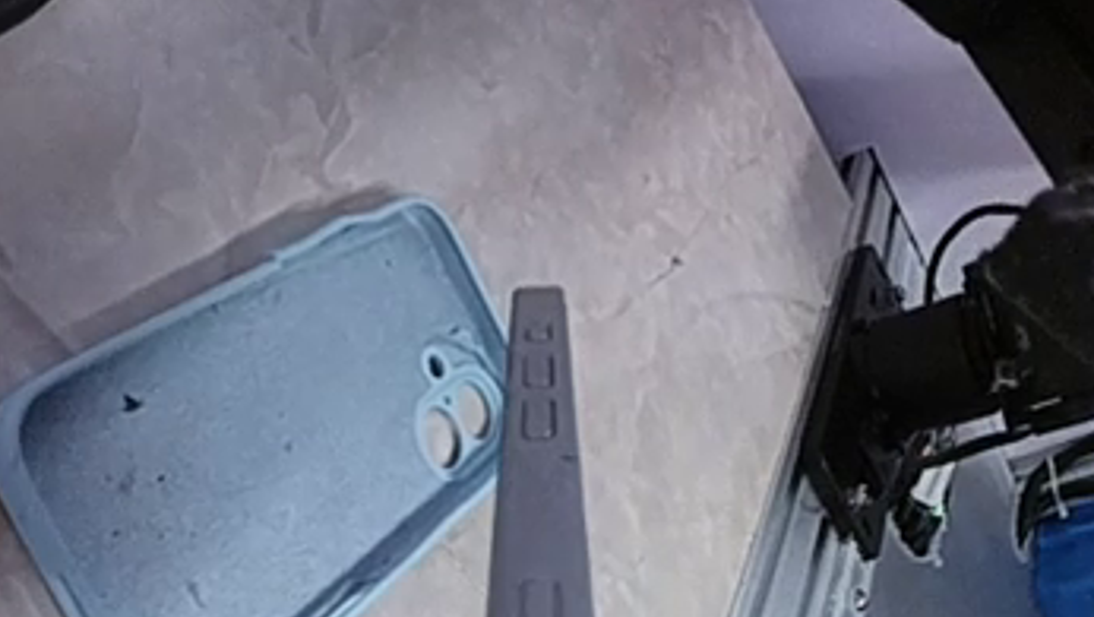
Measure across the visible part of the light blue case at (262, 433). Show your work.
Real span ≈ 7.7 cm
Edges: (193, 299), (356, 614)
Span in pixels = √((356 - 193)² + (614 - 299)²) = 355 px
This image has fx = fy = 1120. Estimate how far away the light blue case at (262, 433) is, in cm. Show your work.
Depth = focal length × real span / span in pixels = 1120 × 7.7 / 355 = 24.3 cm
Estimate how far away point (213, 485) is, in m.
0.223
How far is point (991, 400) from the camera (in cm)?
49.6
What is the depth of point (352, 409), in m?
0.263
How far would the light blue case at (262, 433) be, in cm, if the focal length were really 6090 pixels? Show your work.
Depth = focal length × real span / span in pixels = 6090 × 7.7 / 355 = 132.1 cm
